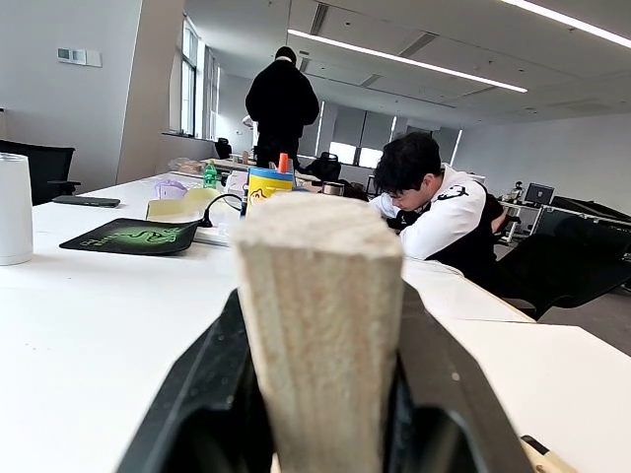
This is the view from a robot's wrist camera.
Tell me how far into the scene the wooden leg at 317,326 sits, measured from the camera. Answer in a sentence. The image puts the wooden leg at 317,326 at a depth of 5.6 centimeters.
What's the spatial distance between the wooden leg at 317,326 and point 47,247? Answer in a sentence. The wooden leg at 317,326 and point 47,247 are 74.1 centimeters apart.
Could you check if point 47,247 is closer to the camera than 30 centimeters? Return a boolean. false
the depth at point 128,249? Answer in a sentence. In camera coordinates, point 128,249 has a depth of 61.6 centimeters.
Measure point 19,177 to point 423,234, straight line. Answer in a sentence. The direct distance between point 19,177 and point 423,234 works out to 89.9 centimeters.
How far away does point 19,177 sit from the point where this was shot? Answer in a sentence. The distance between the lens and point 19,177 is 46.9 centimeters.
